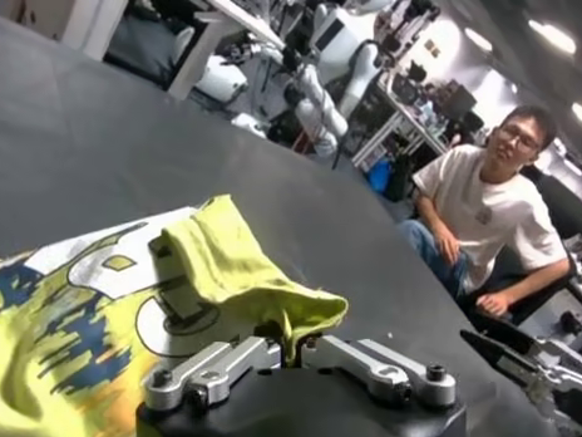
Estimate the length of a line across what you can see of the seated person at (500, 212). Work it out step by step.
True size: about 64.1 cm
Opposite edges: (459, 146), (546, 287)
Size in the image = sqrt((546 - 459)^2 + (287 - 146)^2) = 166 px
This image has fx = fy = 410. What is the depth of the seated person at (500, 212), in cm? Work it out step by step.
Depth = focal length * true size / size in the image = 410 * 64.1 / 166 = 158.3 cm
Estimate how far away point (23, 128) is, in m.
0.342
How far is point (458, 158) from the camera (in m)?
1.701
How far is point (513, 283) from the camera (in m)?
1.610
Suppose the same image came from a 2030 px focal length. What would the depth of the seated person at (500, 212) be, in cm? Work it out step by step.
Depth = focal length * true size / size in the image = 2030 * 64.1 / 166 = 783.9 cm
